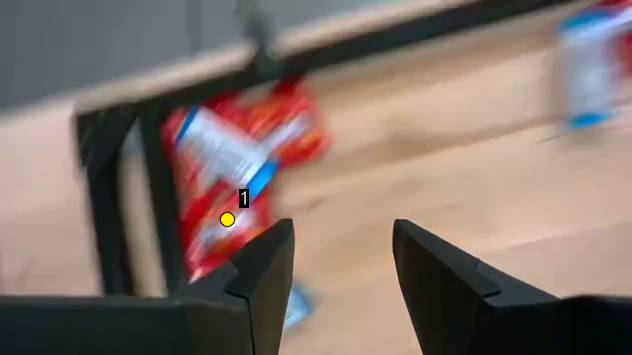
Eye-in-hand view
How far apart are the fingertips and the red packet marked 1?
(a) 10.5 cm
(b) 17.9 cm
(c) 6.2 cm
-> (b) 17.9 cm
